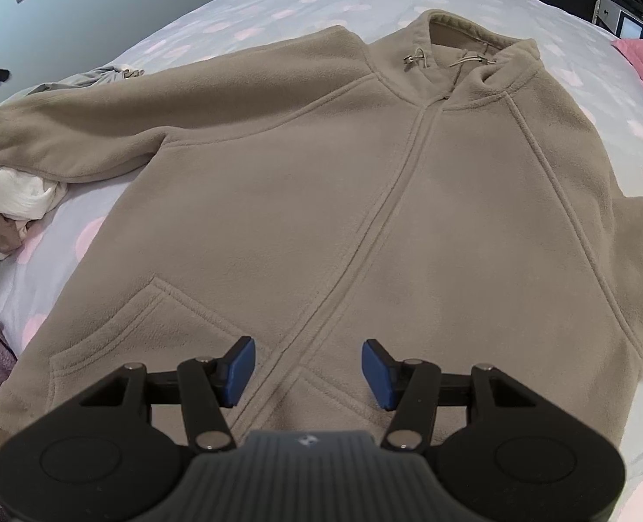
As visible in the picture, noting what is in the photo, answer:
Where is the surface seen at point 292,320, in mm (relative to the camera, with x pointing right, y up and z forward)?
(-20, -41, 219)

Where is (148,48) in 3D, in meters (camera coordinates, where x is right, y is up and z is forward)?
(-0.487, 0.612, 0.679)

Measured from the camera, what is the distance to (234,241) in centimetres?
25.7

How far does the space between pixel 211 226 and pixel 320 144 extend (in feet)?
0.421

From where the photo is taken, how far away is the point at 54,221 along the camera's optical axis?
34.4cm

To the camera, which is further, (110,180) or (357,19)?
(357,19)

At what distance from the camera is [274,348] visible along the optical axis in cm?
21.1

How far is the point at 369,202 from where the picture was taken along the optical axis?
25.9cm

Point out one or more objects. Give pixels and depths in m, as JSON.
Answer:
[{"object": "fleece jacket", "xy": [359, 219], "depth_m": 0.253}]

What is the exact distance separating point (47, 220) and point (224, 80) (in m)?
0.330

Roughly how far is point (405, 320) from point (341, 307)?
0.148 ft

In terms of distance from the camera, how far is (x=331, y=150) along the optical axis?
0.962 ft

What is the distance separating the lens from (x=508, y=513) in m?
0.033

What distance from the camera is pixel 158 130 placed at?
323mm

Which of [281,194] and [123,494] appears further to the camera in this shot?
[281,194]

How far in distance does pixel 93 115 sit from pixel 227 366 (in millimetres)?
436

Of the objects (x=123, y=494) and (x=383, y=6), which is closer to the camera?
(x=123, y=494)

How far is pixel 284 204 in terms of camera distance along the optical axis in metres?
0.268
